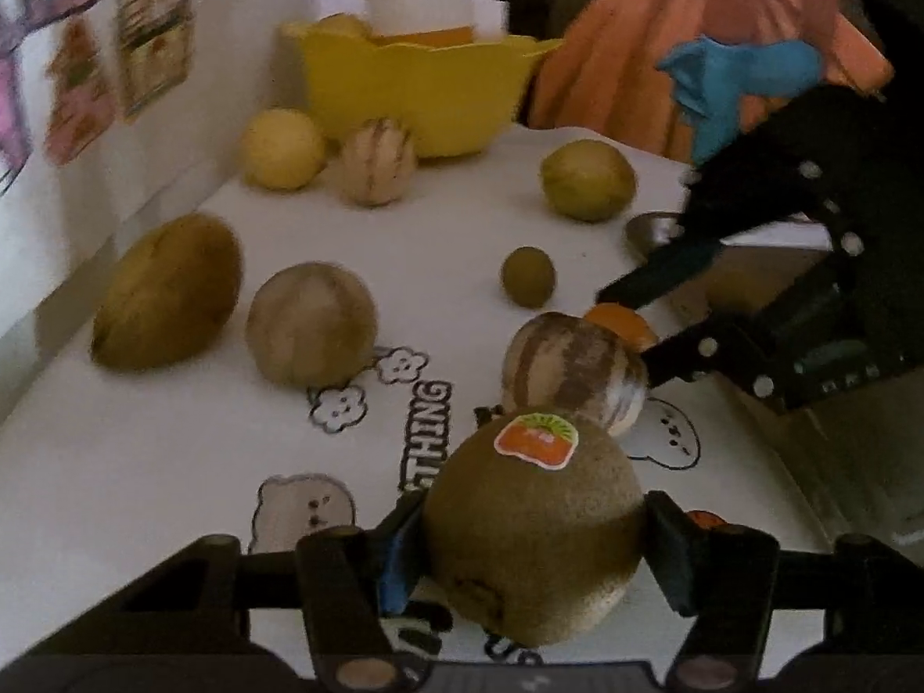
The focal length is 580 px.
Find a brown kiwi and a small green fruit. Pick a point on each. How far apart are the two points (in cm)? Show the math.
Brown kiwi: pixel (536, 527), depth: about 12.3 cm
Small green fruit: pixel (528, 274), depth: about 27.3 cm
Offset across the image: about 7.8 cm
Depth offset = 27.3 - 12.3 = 15.0 cm
Distance = sqrt(offset across the image^2 + depth offset^2) = sqrt(7.8^2 + 15.0^2) = 16.9 cm
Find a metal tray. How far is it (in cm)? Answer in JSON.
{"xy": [923, 449], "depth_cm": 23.9}
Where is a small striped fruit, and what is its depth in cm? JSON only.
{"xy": [379, 163], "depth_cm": 32.5}
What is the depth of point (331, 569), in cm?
8.8
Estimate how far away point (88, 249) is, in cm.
19.1
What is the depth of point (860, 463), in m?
0.225
